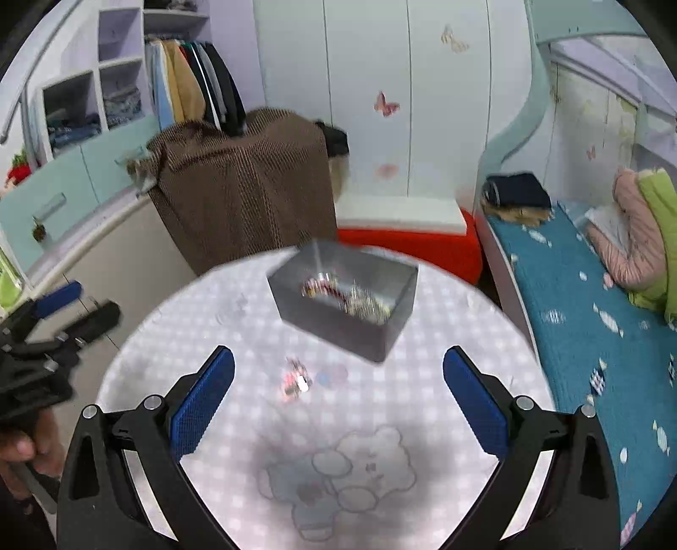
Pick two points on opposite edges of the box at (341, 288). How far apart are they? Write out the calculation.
Real size ≈ 11.1 cm
Endpoints: (320, 337), (359, 250)
Size in pixels = √((359 - 320)² + (337 - 250)²) = 95 px
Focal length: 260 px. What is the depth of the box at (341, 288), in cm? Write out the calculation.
Depth = focal length × real size / size in pixels = 260 × 11.1 / 95 = 30.4 cm
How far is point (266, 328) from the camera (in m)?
0.312
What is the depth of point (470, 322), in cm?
28.5
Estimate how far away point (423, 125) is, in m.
1.076
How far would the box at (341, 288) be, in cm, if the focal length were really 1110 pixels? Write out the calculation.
Depth = focal length × real size / size in pixels = 1110 × 11.1 / 95 = 129.7 cm
